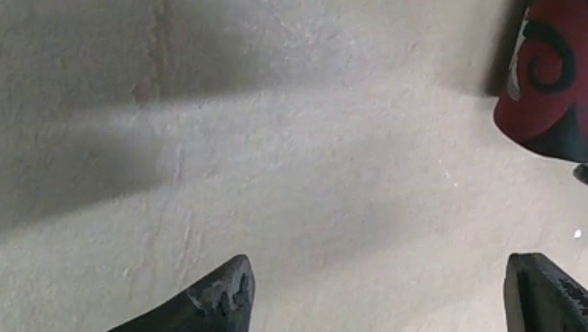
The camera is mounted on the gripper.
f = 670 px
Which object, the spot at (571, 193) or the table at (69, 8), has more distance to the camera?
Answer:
The spot at (571, 193).
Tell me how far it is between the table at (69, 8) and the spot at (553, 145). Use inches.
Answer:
About 5.1in.
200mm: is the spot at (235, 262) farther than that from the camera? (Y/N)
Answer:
N.
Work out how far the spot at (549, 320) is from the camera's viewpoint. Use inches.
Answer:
About 4.4in.
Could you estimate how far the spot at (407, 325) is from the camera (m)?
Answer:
About 0.252m.
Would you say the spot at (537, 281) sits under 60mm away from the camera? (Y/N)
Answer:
N.
